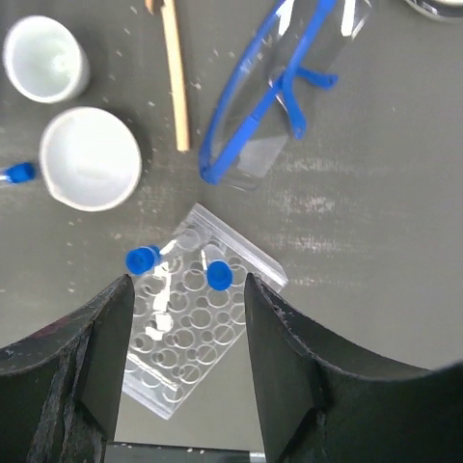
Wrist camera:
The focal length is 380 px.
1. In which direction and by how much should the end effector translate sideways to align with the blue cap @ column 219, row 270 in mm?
right: 14
